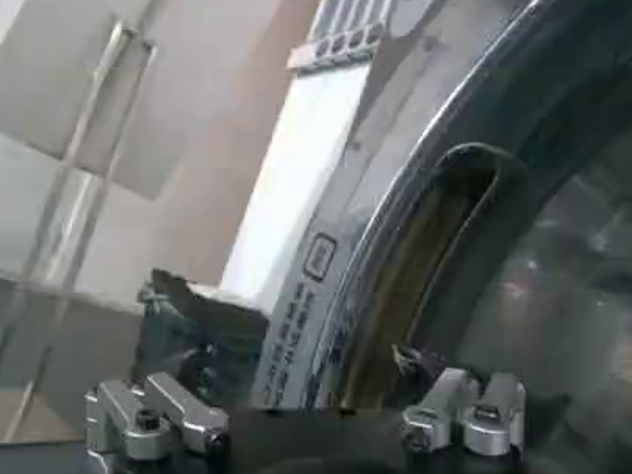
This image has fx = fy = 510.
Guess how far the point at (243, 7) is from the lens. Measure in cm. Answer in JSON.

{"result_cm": 154.5}

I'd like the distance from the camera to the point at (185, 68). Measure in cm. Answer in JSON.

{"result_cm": 150.1}

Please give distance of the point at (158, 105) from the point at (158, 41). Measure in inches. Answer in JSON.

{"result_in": 7.3}

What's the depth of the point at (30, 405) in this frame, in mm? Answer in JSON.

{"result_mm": 1355}

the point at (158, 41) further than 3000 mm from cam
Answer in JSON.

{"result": false}

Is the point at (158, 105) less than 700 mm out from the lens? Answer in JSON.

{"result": false}

